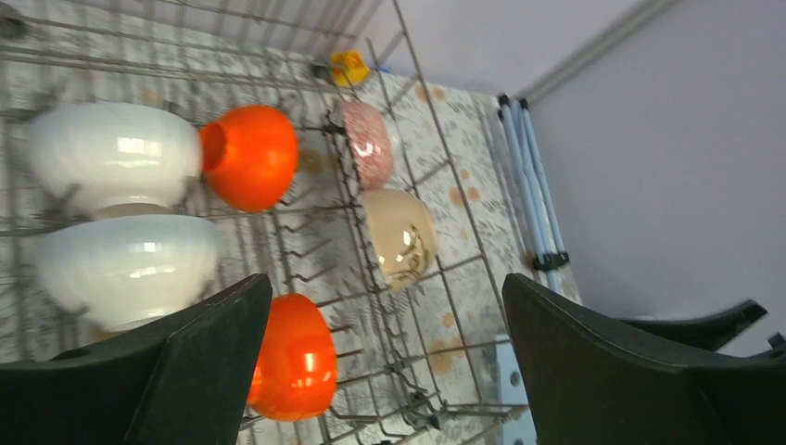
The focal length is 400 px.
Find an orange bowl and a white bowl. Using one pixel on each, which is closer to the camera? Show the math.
Orange bowl: pixel (249, 139), depth ≈ 37.0 cm
White bowl: pixel (126, 268), depth ≈ 25.8 cm
Comparison: 25.8 < 37.0
Closer: white bowl
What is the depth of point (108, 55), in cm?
43.0
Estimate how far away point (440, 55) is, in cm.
68.3
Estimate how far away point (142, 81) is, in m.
0.441
